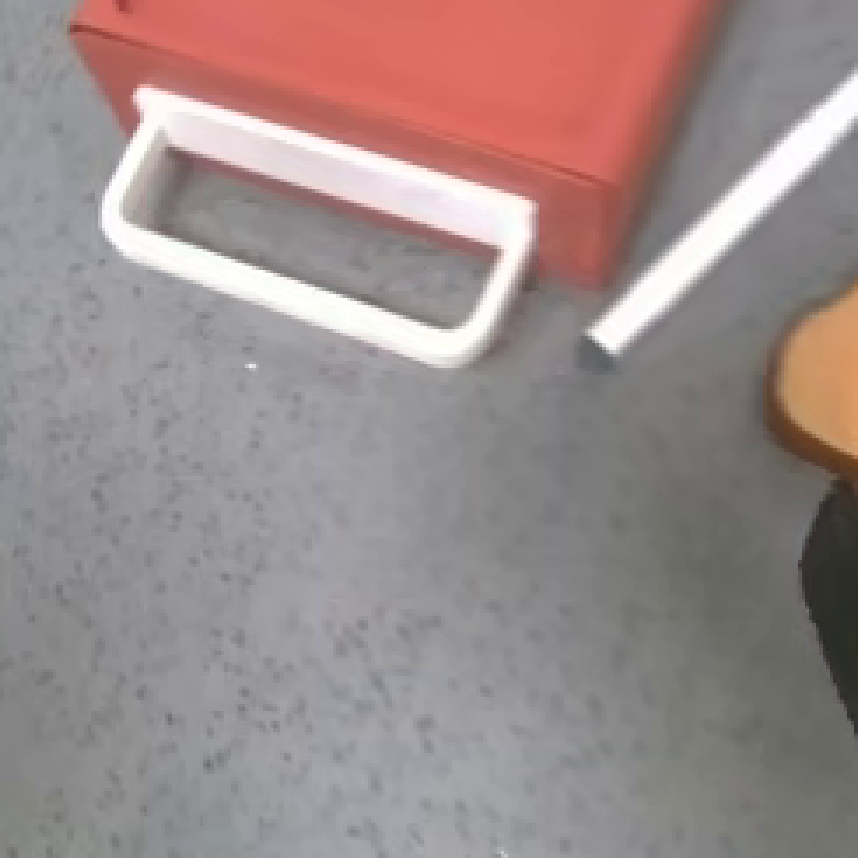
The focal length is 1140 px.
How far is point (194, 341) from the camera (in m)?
0.434
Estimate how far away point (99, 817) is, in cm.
40.1
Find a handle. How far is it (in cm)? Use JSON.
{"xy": [302, 159], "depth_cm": 39.0}
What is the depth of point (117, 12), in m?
0.378
